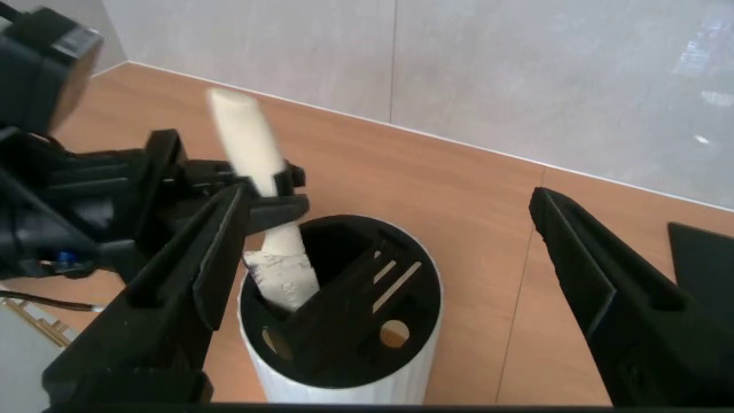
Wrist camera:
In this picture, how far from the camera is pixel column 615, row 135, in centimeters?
60.2 cm
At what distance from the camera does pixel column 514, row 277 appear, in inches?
20.9 in
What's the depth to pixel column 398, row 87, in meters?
0.737 m
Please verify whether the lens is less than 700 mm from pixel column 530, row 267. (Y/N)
Y
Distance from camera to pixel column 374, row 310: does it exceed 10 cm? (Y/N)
Y
